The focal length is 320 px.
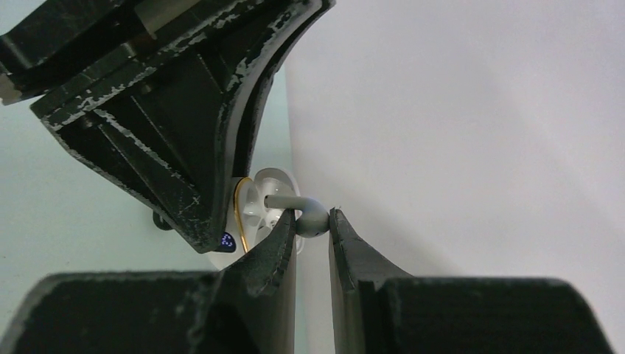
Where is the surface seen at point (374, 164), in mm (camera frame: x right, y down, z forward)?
(122, -28, 658)

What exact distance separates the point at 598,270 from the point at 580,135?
22.2cm

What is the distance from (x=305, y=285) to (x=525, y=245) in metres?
0.465

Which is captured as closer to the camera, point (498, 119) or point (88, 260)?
point (88, 260)

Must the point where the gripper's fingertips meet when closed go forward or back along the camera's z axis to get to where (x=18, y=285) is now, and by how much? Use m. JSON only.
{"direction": "forward", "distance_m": 0.150}

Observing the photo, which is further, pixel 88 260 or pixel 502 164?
pixel 502 164

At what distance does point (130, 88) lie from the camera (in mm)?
106

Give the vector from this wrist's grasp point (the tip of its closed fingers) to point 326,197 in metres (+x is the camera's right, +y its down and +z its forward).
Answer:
(0.027, 0.025, 0.561)

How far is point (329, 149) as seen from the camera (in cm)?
69.6

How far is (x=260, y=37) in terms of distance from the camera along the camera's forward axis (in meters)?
0.086

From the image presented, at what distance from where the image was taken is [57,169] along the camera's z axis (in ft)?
1.084

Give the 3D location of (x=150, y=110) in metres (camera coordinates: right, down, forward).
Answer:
(-0.059, -0.024, 0.113)

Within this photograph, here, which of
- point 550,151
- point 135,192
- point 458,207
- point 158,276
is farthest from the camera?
point 458,207

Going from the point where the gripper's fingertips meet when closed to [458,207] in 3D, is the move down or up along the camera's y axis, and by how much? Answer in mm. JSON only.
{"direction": "down", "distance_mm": 38}

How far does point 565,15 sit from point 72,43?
2.159ft

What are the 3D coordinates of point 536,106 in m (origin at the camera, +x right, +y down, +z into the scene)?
(0.372, -0.121, 0.527)

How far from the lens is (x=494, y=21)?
542mm

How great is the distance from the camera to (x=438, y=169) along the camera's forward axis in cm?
60.6

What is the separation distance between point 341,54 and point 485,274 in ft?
1.693

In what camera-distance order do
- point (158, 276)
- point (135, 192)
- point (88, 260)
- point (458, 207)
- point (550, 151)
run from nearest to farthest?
point (158, 276)
point (135, 192)
point (88, 260)
point (550, 151)
point (458, 207)

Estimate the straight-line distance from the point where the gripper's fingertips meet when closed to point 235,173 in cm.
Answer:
4.4

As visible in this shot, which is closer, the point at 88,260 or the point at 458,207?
the point at 88,260

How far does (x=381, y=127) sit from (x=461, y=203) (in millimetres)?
213

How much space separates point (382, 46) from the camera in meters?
0.625

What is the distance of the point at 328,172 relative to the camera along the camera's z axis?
0.703 meters

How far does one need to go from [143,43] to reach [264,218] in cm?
9.0

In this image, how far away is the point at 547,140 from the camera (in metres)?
0.525
